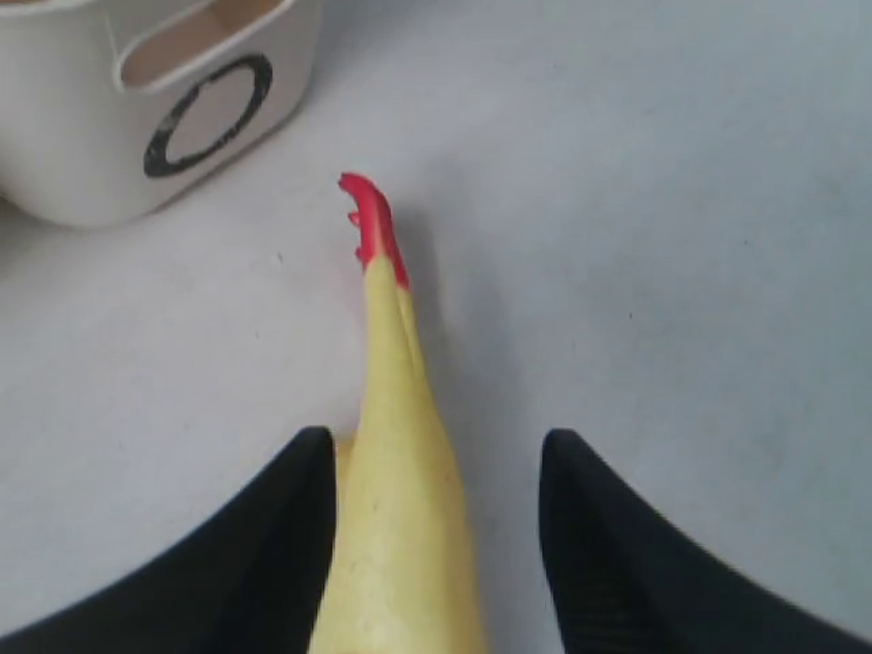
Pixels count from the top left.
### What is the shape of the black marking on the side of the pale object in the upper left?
An oval ring

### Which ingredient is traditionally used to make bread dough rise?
Yeast

### Along the gripper's forward direction, how far do the fingertips have left to the spot located at (x=403, y=477)? Measure in inches. Format: JSON
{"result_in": 3.1}

### What's the end-effector-frame vertical offset between the gripper's line and the spot located at (x=403, y=477)? Measure in inches. Format: JSON Count up as positive.
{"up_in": -2.3}

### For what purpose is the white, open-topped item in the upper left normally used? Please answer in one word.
Storage

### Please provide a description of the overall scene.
A yellow, rubbery-looking object with a narrow red tip lies on a pale grey surface marked with small specks. A white container with a black outline on its side stands in the upper left corner. Two dark gripper fingers extend from the bottom of the view, with the yellow object lying partly between them.

